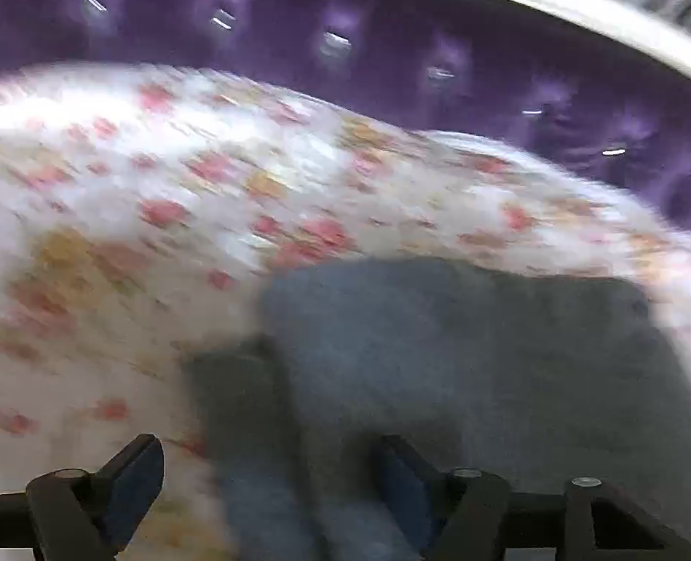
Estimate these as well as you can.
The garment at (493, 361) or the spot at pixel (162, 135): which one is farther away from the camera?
The spot at pixel (162, 135)
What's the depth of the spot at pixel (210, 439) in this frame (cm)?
15.9 cm
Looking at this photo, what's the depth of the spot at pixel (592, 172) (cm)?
44.8 cm
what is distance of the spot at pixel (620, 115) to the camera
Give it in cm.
42.6 cm
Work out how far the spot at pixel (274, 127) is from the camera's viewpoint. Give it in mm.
300 mm
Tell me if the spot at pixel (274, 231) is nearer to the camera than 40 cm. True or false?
True
